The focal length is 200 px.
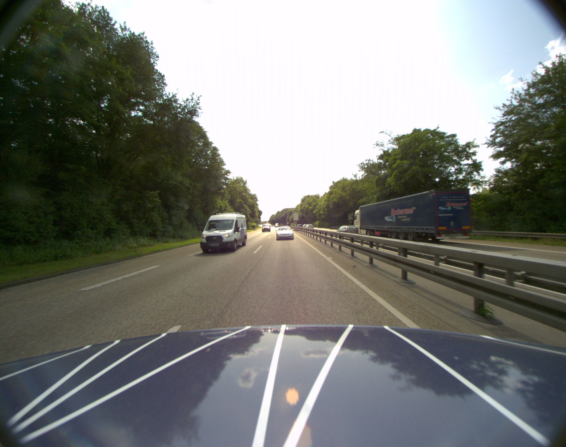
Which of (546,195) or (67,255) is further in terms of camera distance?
(546,195)

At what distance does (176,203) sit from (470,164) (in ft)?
119

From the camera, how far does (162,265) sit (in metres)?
9.24

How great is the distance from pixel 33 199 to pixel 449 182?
131 feet

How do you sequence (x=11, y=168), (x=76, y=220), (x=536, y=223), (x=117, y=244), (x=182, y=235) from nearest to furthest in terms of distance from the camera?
(x=11, y=168)
(x=76, y=220)
(x=117, y=244)
(x=536, y=223)
(x=182, y=235)

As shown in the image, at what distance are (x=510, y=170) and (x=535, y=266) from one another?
14128 mm

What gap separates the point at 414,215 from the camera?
54.3ft

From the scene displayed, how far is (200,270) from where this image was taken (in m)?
7.72

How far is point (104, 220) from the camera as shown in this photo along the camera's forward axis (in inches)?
568

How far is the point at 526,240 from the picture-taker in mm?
14202

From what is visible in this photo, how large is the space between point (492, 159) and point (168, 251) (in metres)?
28.9

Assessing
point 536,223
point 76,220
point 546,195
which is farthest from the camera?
point 536,223

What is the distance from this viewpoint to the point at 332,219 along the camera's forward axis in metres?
73.4

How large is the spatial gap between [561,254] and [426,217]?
6.38 meters

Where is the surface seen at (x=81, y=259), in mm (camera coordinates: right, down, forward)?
(-10959, 1813, 10732)

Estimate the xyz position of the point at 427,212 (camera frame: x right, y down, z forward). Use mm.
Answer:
(10860, -966, 15057)

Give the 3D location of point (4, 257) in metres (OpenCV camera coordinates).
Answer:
(-11.75, 1.34, 8.36)

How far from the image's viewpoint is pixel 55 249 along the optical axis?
10542 mm

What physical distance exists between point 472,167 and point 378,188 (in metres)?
15.8

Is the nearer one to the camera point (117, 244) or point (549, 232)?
point (117, 244)

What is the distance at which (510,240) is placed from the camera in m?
14.9

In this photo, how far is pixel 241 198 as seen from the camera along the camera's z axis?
57296mm

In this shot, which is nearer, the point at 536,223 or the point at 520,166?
the point at 520,166
